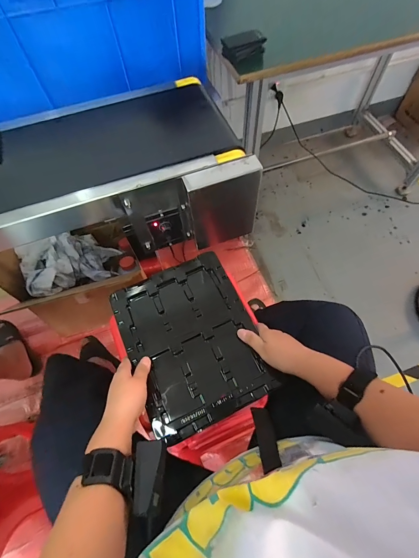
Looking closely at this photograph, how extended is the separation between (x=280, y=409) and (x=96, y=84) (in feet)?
2.57

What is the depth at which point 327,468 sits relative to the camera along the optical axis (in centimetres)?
20.7

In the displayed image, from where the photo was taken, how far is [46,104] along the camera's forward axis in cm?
63.5

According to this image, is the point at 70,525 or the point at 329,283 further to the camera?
the point at 329,283

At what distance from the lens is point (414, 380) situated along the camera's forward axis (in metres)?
1.02

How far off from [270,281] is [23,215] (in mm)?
926

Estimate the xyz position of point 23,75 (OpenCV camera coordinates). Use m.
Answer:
(-0.386, -0.422, 0.581)

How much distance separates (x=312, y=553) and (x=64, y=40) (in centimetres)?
82.0

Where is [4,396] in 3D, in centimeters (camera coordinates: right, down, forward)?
(-76.6, 43.8, 104.5)

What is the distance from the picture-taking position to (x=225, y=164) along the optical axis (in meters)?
0.43

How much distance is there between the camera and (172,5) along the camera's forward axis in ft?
1.80

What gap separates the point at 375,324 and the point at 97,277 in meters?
1.03

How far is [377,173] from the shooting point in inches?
54.70

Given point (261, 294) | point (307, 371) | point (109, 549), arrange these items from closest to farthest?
1. point (109, 549)
2. point (307, 371)
3. point (261, 294)

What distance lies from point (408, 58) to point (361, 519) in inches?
71.43

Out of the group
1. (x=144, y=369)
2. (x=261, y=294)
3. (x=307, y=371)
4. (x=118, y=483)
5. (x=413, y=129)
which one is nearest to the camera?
(x=118, y=483)

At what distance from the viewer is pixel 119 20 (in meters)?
0.55

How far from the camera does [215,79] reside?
3.763 ft

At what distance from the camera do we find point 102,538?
0.26 m

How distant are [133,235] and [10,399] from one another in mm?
961

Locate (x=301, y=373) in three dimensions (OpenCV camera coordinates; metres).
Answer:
(0.135, 0.138, 0.409)

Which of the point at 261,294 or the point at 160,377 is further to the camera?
the point at 261,294

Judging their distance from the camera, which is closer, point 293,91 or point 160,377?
point 160,377
